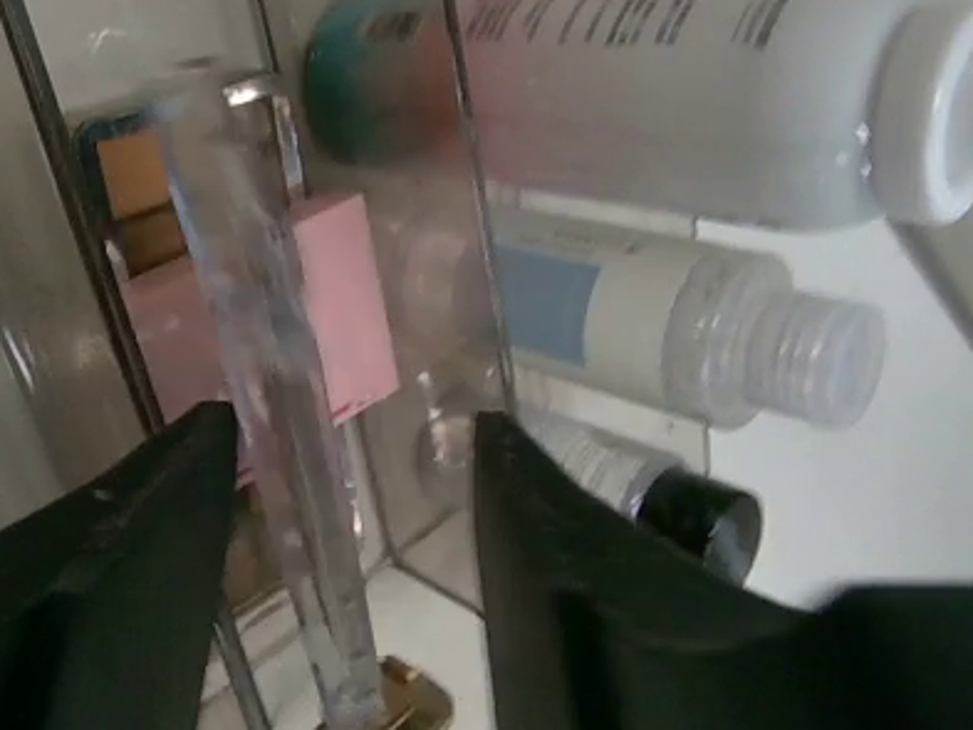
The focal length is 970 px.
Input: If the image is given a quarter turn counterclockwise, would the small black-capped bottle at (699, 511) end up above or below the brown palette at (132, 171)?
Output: above
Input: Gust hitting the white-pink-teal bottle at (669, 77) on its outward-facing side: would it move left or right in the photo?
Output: left
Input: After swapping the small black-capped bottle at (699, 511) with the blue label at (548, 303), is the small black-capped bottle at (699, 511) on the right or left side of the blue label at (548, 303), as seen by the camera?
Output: left
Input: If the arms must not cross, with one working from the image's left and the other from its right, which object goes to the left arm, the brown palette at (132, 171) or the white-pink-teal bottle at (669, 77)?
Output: the brown palette
